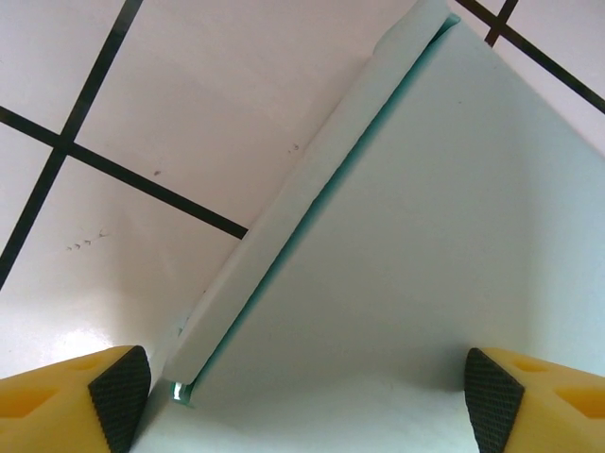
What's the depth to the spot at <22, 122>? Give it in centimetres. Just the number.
10.3

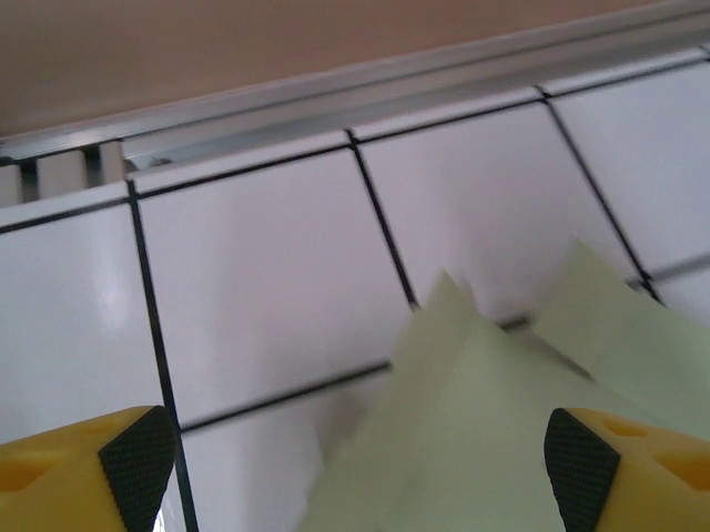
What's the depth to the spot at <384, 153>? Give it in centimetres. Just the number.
20.0

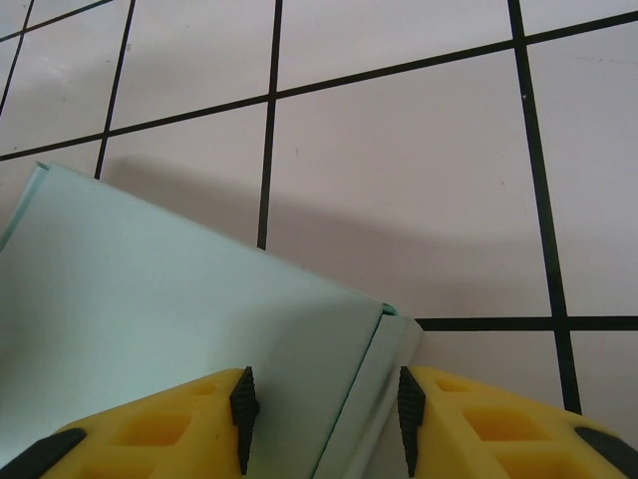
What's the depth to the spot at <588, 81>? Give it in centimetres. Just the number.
12.9

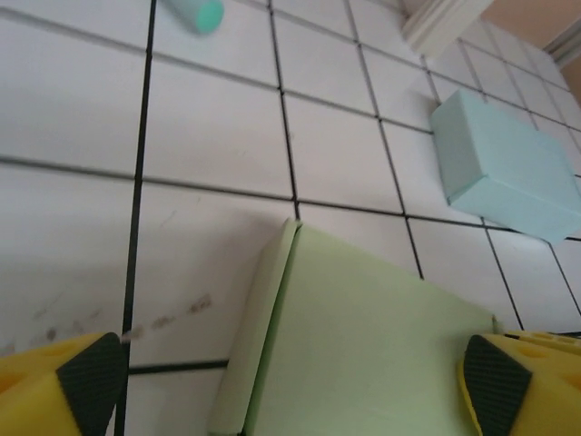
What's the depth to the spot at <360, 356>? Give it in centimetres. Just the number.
16.5

